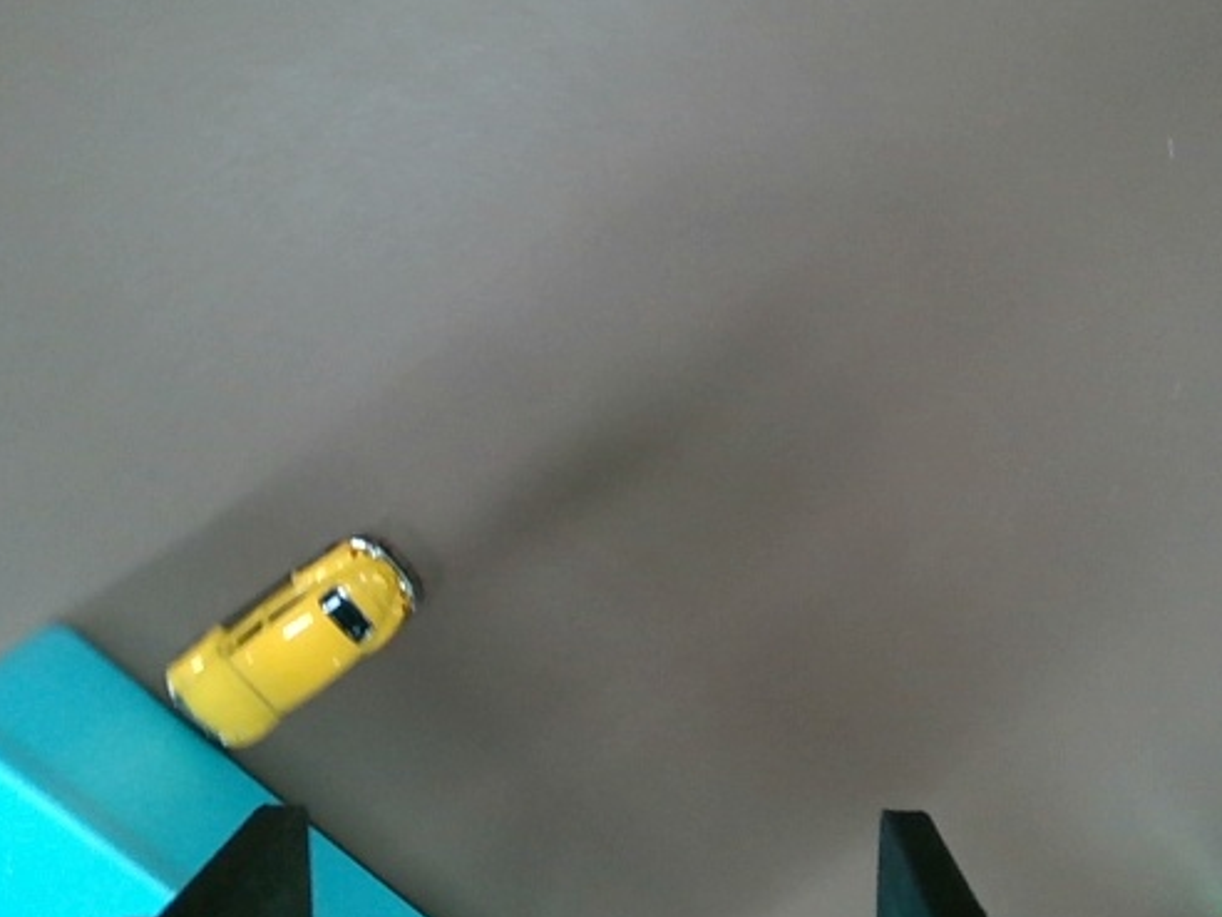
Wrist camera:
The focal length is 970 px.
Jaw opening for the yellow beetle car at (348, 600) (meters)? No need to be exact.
Approx. 0.04 meters
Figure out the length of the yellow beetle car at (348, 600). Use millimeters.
Approx. 106 millimeters
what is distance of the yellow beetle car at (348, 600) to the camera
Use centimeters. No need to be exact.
Approx. 39 centimeters
